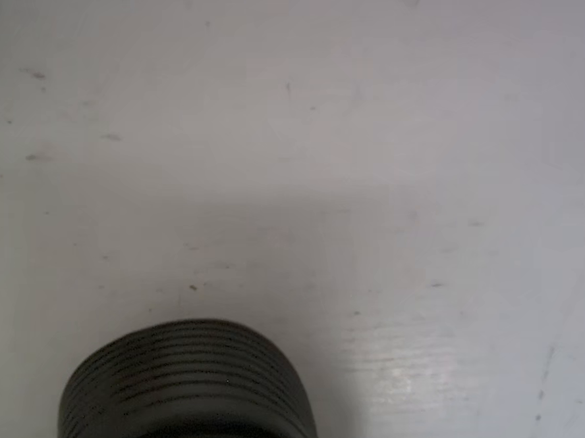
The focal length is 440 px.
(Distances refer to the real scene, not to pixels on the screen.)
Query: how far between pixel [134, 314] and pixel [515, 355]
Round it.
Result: 0.09 m
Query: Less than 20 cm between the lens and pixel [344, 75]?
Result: Yes
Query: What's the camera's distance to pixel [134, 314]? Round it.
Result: 0.10 m
